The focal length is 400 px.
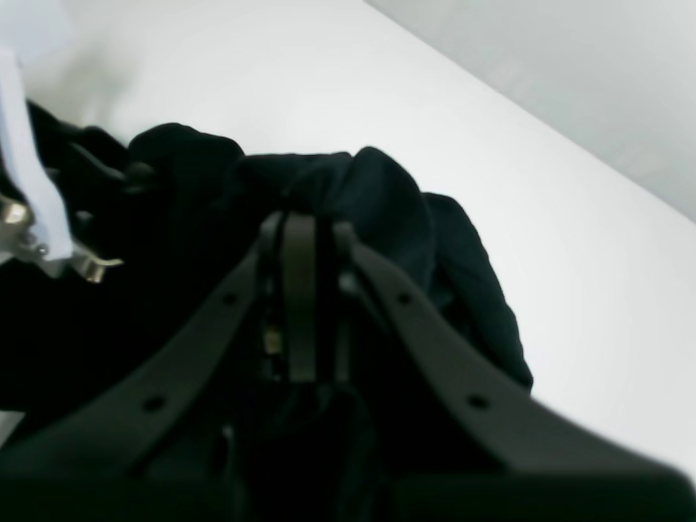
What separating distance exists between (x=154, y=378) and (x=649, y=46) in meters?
0.60

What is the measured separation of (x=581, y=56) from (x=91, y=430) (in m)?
0.59

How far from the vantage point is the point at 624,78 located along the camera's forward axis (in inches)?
19.33

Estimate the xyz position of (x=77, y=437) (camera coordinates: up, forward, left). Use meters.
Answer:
(-0.023, 0.050, 0.036)

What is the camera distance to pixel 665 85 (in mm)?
482

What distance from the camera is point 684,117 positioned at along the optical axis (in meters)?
0.50

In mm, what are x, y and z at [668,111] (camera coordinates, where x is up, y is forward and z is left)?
(178, 499, -378)

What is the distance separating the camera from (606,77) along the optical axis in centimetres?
49.6

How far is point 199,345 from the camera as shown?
7.0 cm

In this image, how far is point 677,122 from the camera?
0.51 m

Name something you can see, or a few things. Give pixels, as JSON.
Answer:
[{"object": "t-shirt", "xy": [468, 290]}]

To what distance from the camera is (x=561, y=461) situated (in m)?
0.05

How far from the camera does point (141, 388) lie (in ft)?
0.20
